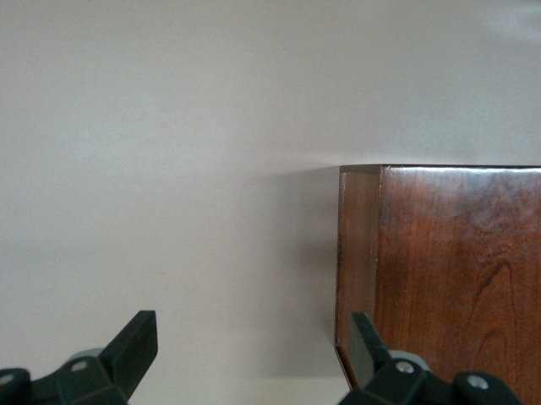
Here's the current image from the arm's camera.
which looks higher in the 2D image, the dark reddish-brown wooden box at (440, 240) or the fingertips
The dark reddish-brown wooden box at (440, 240) is higher in the 2D image.
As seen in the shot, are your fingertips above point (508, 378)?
Yes.
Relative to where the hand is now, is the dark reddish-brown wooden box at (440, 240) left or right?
Should be right.
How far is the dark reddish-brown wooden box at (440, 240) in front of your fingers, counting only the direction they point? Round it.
0.23 m in the pointing direction.
